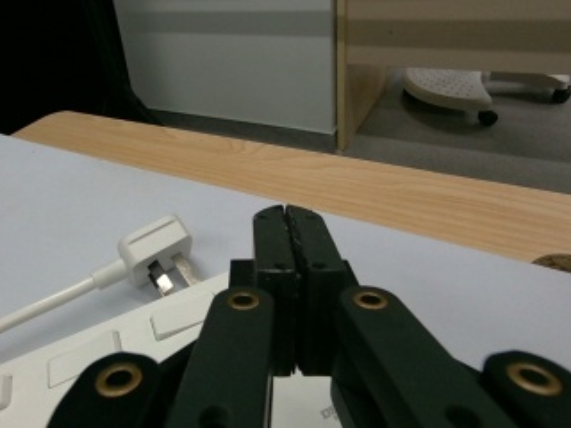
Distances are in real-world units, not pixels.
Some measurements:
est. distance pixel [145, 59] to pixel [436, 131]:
1.17 m.
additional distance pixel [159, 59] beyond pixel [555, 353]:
1.30 m.
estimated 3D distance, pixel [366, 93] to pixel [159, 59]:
0.83 m.
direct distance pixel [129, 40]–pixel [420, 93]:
1.17 m.
